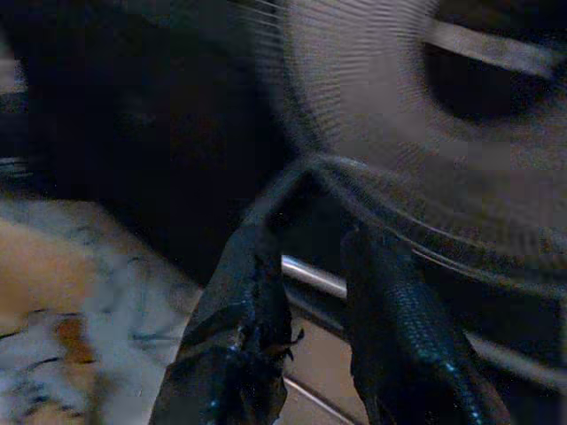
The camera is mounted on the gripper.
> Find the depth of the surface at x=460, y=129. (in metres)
approximately 0.295 metres
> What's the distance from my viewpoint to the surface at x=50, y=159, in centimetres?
approximately 90.3 centimetres
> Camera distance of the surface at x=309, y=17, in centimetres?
approximately 31.6 centimetres
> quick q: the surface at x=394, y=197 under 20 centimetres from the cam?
no
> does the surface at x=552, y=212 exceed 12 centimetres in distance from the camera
yes
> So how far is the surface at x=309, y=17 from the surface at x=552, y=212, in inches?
approximately 9.8 inches
